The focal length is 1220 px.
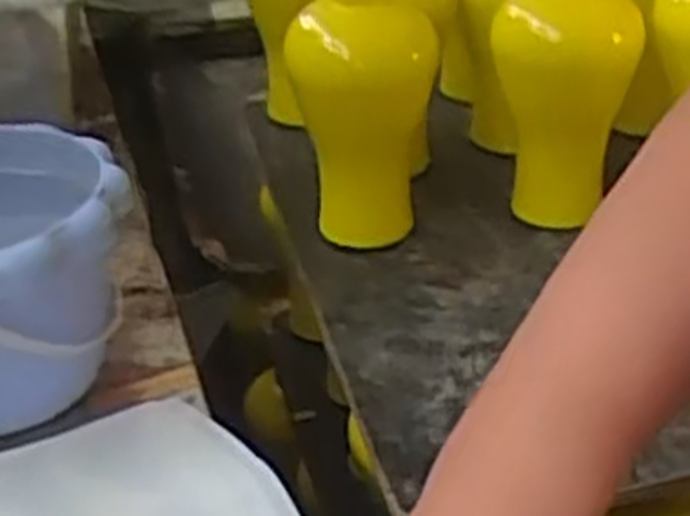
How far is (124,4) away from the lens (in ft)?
7.840

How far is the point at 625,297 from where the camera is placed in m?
0.407

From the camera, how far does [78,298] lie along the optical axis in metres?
0.578

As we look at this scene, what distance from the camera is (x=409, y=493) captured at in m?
0.673

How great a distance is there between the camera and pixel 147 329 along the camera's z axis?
0.684 meters

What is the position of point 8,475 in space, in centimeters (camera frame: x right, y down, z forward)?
(-15.9, 10.3, 57.7)

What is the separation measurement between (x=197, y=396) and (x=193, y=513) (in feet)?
0.277

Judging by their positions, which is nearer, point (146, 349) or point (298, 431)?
point (146, 349)

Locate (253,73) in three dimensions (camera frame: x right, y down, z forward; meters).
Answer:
(-0.148, -0.299, 1.987)

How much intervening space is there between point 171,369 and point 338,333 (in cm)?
18.2

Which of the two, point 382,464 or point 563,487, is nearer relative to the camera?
point 563,487

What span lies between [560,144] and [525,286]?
0.108 m

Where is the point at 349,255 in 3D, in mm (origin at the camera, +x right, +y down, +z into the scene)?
(4, -2, 903)

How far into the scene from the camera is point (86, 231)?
0.566 m

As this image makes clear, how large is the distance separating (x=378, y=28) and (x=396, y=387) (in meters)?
0.249

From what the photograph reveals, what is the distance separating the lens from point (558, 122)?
34.40 inches

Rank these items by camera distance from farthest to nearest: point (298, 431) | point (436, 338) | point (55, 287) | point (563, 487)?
point (298, 431) > point (436, 338) > point (55, 287) > point (563, 487)

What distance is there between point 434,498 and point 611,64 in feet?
1.810

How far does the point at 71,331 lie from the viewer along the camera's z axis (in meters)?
0.581

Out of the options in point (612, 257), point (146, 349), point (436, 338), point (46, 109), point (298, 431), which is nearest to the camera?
point (612, 257)

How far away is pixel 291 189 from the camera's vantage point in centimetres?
110.4

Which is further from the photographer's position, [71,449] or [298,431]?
[298,431]

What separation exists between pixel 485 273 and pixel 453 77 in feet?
0.855
